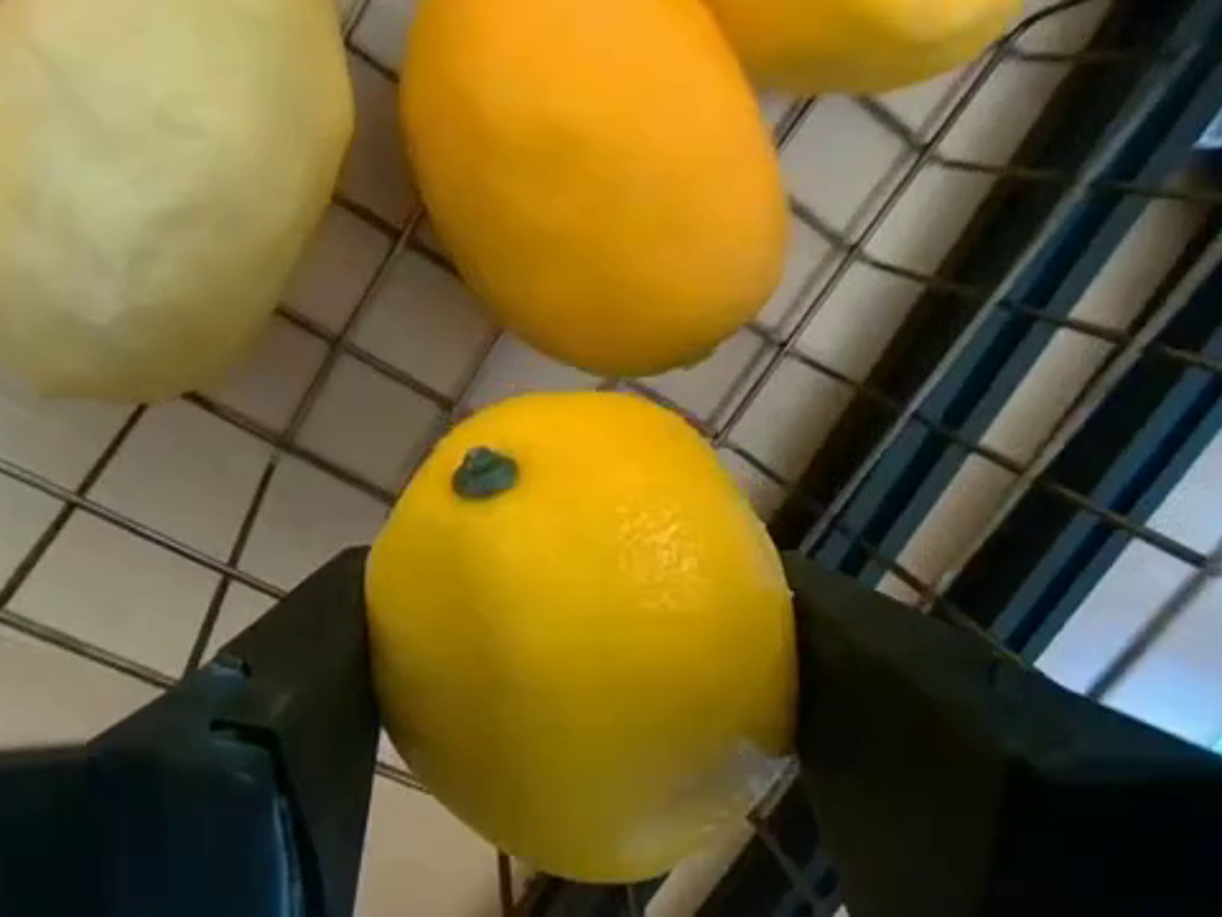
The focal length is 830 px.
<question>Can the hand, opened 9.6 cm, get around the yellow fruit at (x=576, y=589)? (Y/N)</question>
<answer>Y</answer>
